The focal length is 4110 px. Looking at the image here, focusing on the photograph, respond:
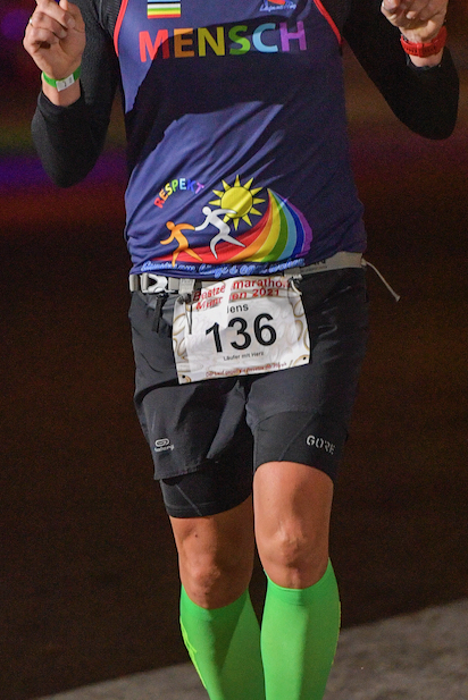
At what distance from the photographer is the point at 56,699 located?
12.6 metres

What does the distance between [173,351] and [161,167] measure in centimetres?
40

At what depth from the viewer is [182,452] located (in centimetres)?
893

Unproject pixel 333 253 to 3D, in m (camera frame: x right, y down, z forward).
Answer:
(0.22, -0.21, 8.95)

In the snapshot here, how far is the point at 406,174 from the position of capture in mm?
45956

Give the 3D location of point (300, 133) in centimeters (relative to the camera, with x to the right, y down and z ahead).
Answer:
(14, -47, 887)

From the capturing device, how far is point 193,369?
8.88 metres

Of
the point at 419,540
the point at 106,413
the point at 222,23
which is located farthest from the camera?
the point at 106,413

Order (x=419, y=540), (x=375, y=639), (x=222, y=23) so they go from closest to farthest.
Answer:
(x=222, y=23), (x=375, y=639), (x=419, y=540)

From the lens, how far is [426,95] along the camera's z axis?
9065mm

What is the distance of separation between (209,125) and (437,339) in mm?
16690

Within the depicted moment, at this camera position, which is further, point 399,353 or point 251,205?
point 399,353

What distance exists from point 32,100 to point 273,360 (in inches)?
2433

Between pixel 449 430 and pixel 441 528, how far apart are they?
3846 mm

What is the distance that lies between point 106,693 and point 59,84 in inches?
166

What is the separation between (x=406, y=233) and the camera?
35.3 m

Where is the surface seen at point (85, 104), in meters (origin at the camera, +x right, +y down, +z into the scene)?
(-0.33, -0.54, 9.08)

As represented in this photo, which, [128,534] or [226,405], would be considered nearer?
[226,405]

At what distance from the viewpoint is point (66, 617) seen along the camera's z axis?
47.6 feet

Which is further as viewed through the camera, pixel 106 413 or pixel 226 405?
pixel 106 413

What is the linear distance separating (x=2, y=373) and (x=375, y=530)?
315 inches

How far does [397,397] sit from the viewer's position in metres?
22.3

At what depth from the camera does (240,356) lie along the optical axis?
29.0 feet
